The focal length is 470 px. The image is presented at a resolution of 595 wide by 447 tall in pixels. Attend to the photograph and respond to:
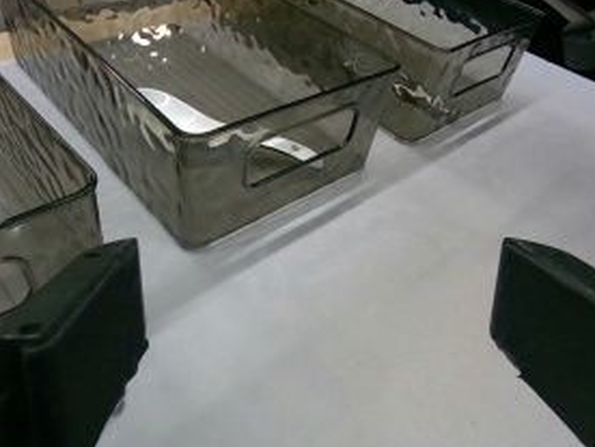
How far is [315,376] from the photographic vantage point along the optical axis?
0.703ft

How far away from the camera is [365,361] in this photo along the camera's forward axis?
8.80 inches

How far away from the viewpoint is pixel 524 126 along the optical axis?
413 millimetres

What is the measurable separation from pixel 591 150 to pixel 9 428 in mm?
455

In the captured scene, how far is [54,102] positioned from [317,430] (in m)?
0.28

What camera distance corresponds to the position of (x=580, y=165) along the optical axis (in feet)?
1.25

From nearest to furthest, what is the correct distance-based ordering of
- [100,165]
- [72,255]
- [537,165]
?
[72,255]
[100,165]
[537,165]

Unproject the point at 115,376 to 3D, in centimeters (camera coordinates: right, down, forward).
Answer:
(-3.2, 2.7, 8.2)

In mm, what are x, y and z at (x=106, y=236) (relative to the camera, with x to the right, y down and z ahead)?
(-106, 7, 255)

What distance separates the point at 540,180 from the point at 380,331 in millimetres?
204

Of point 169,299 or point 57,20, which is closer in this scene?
point 169,299

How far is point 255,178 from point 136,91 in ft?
0.32

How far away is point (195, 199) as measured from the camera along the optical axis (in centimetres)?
22.9

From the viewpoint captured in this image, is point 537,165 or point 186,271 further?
point 537,165

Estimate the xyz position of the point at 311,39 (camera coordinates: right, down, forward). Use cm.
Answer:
(0.9, -12.7, 32.8)

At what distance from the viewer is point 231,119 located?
0.35 metres

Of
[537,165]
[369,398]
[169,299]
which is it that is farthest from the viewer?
[537,165]

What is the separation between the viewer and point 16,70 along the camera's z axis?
0.36 m

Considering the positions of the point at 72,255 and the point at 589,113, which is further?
the point at 589,113

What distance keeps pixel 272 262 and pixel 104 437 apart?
11.9 centimetres

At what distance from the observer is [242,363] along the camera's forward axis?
213 mm

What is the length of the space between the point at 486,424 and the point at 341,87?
7.08 inches

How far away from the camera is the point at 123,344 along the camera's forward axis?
0.09 meters
